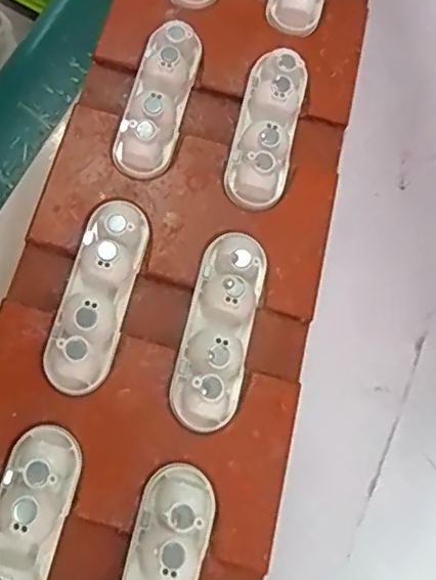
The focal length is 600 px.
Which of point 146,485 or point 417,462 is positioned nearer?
point 146,485

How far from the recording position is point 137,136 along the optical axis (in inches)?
7.70

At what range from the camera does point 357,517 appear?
215 mm

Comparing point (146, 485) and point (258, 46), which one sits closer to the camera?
point (146, 485)

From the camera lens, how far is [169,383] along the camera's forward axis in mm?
195

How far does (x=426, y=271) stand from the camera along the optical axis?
234 mm

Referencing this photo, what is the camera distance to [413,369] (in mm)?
227

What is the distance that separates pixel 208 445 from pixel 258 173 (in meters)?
0.09

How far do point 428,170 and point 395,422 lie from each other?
9.7 cm

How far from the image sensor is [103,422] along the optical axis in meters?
0.19

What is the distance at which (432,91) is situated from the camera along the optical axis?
0.25m

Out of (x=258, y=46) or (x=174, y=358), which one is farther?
(x=258, y=46)

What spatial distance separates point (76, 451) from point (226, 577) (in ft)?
0.18

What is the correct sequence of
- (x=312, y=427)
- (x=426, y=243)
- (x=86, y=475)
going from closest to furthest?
(x=86, y=475), (x=312, y=427), (x=426, y=243)

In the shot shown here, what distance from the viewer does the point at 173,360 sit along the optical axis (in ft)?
0.64

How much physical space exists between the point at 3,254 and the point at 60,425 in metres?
0.07

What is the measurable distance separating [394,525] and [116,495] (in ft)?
0.30

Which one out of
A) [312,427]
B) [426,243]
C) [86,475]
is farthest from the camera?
[426,243]

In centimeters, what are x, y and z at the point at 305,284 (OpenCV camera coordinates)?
(2.9, -0.3, 20.8)

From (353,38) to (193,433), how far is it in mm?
159

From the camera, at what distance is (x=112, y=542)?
187 millimetres

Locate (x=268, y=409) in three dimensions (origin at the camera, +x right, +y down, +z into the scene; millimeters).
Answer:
(15, 36, 198)

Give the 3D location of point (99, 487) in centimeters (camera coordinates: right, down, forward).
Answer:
(-3.5, 5.7, 18.5)
